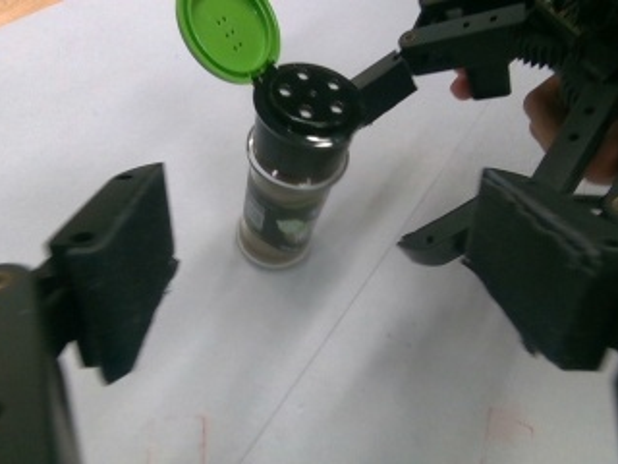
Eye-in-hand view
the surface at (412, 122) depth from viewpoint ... 31.0 centimeters
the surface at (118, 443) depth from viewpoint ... 17.1 centimeters
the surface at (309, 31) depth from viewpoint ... 34.2 centimeters
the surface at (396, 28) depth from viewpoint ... 37.1 centimeters
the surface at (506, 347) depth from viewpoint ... 23.2 centimeters
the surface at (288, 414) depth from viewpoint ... 19.1 centimeters
